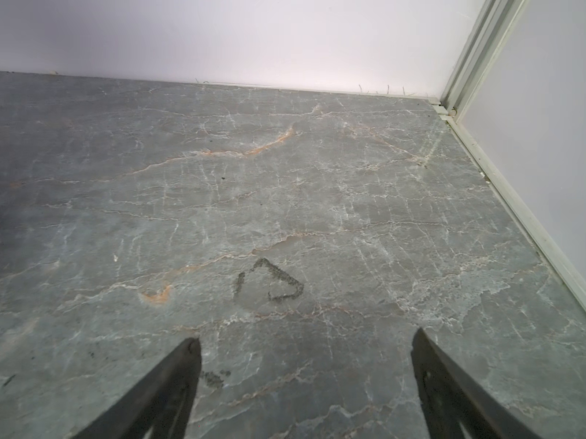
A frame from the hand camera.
Find out if the spot at pixel (362, 224) is farther than 9.8 cm from the camera
True or false?
Answer: true
Is the spot at pixel (444, 212) further back in the scene than the spot at pixel (247, 326)? True or false?
Answer: true
What depth would a depth sensor at the camera report for the spot at pixel (266, 47)?
Answer: 37.3 cm
In terms of depth, which comes first from the camera: the spot at pixel (577, 185) or the spot at pixel (63, 373)?
Answer: the spot at pixel (63, 373)
Could you estimate how far the spot at pixel (329, 215) is from the camera?
Answer: 22.3 cm
What's the 3D distance the spot at pixel (247, 326) to the spot at pixel (266, 47)?
Answer: 37.6 cm
Estimate the true distance between the spot at pixel (63, 373) and the spot at pixel (362, 224).
Answer: 21.8 cm
